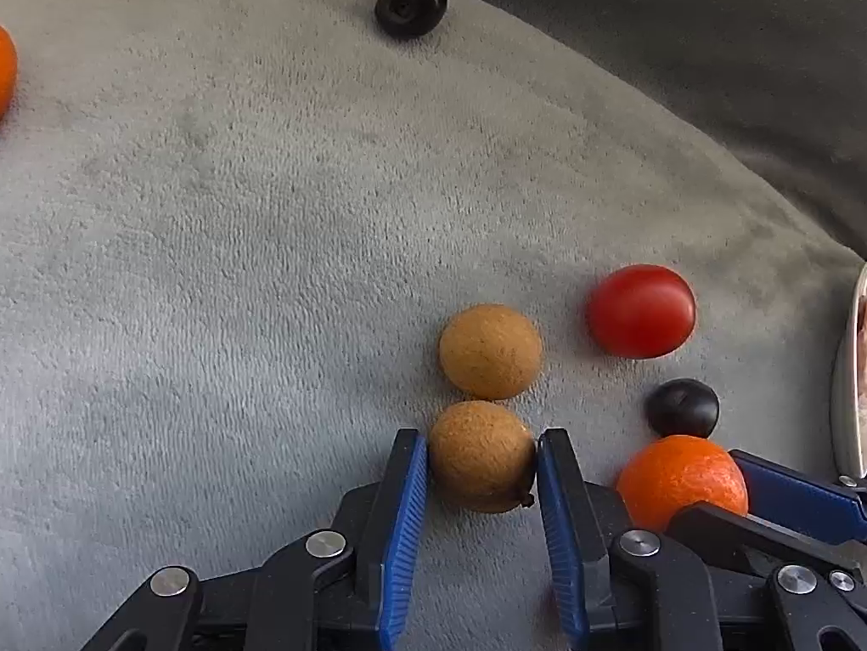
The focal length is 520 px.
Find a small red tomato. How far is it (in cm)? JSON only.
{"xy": [641, 310], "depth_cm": 14.9}
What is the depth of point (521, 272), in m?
0.16
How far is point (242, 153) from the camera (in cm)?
12.7
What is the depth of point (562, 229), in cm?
17.0
